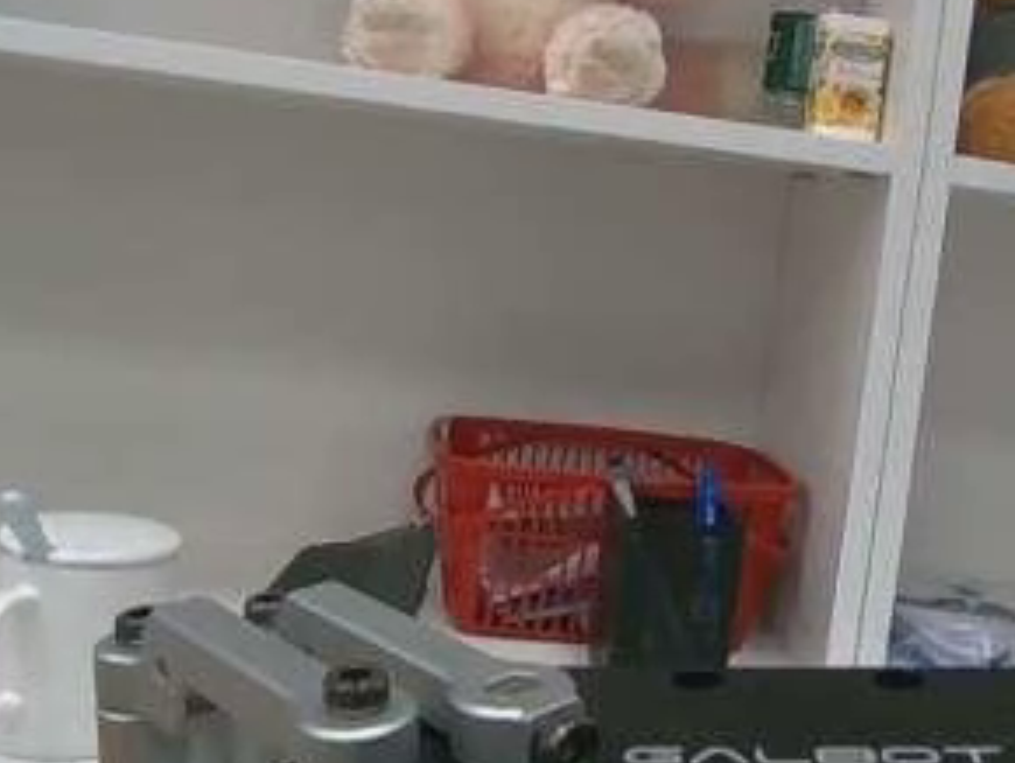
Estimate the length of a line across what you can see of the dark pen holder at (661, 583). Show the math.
True size ≈ 8.0 cm
Opposite edges: (599, 578), (735, 591)
Size in the image = √((735 − 599)² + (591 − 578)²) = 137 px
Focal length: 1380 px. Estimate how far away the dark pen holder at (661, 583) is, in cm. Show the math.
Distance from the camera = focal length × true size ÷ size in the image = 1380 × 8.0 ÷ 137 = 80.6 cm
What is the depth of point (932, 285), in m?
0.85
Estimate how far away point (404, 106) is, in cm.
78.6
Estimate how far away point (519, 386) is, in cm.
104.2
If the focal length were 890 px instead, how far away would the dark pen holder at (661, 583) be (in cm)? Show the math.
Distance from the camera = focal length × true size ÷ size in the image = 890 × 8.0 ÷ 137 = 52.0 cm
